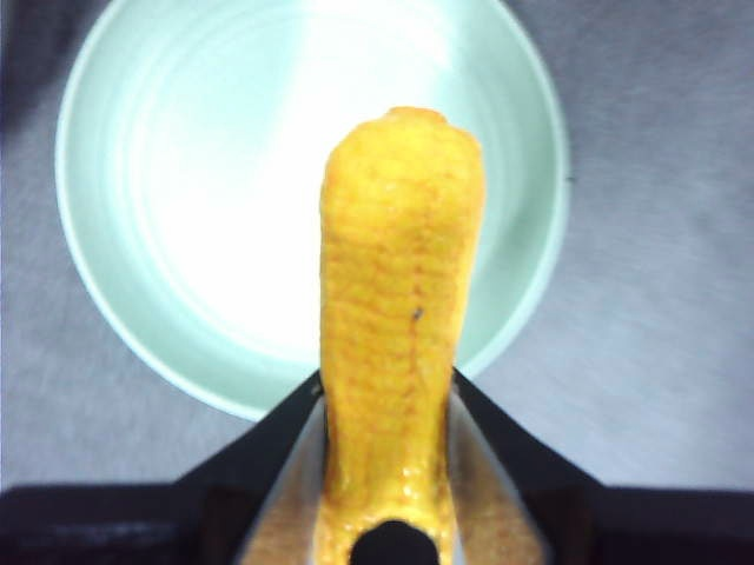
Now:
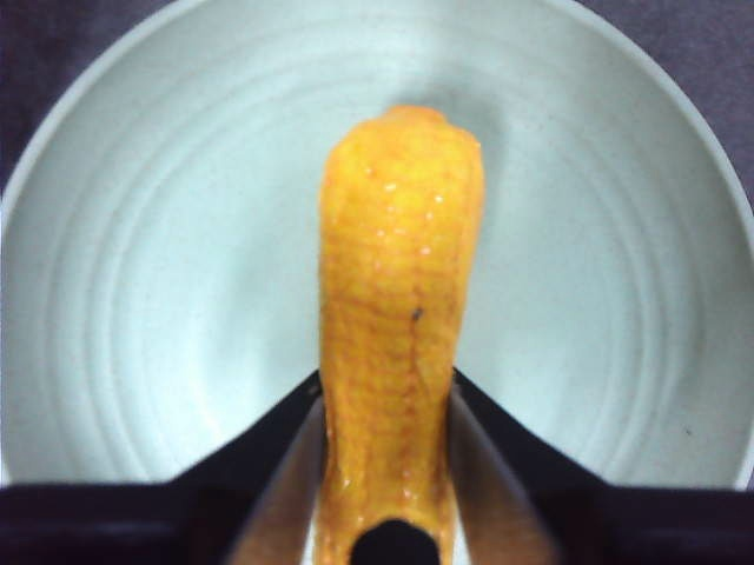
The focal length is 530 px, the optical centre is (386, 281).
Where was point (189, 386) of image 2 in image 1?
[197, 220]
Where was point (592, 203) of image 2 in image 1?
[470, 96]
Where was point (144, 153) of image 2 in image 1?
[160, 53]
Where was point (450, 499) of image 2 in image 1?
moved
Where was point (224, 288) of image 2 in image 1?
[218, 153]
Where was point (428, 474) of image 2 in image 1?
moved
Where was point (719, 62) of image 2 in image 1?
out of view
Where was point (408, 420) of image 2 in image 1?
moved
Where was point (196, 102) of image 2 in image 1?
[195, 17]
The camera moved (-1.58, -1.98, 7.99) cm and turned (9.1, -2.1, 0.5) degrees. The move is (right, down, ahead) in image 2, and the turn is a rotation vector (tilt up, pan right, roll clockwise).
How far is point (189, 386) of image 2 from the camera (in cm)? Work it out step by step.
In image 1: (197, 220)
Lens distortion: small
With the camera's turn undone = (197, 220) rotated by (-9.1, 2.1, -0.5) degrees = (219, 306)
Shift in y = 306 - 386 = -80 px
Pixels from centre = 306 - 281 = 25 px
Depth = (focal length * move down - pixels from centre * move ahead) / shift = (530 * (-1.98) - 25 * 7.99) / (-80) = (-1049.4 - 199.75) / (-80) = -1249.15 / (-80) = 15.6 cm
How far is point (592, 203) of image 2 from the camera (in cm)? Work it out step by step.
In image 1: (470, 96)
Lens distortion: small
With the camera's turn undone = (470, 96) rotated by (-9.1, 2.1, -0.5) degrees = (485, 185)
Shift in x = 485 - 592 = -107 px
Pixels from centre = 485 - 386 = 99 px
Depth = (focal length * move right - pixels from centre * move ahead) / shift = (530 * (-1.58) - 99 * 7.99) / (-107) = (-837.4 - 791.01) / (-107) = -1628.41 / (-107) = 15.2 cm
